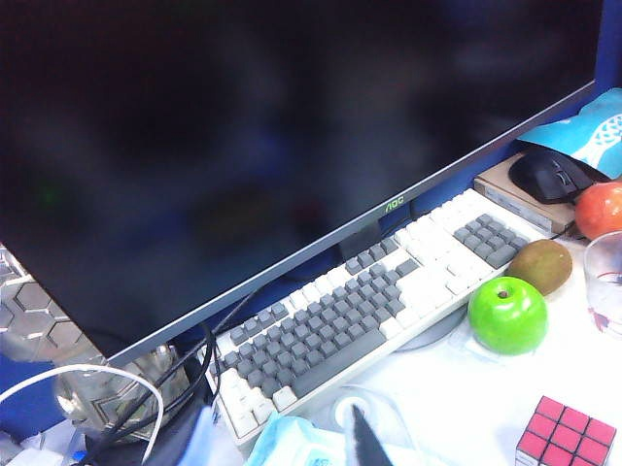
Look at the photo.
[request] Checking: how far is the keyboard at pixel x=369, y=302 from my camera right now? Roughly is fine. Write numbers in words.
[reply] Five hundred thirty-three millimetres.
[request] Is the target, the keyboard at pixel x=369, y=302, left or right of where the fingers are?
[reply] Right.
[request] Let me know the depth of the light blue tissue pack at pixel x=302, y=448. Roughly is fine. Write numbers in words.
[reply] Four hundred seventeen millimetres.
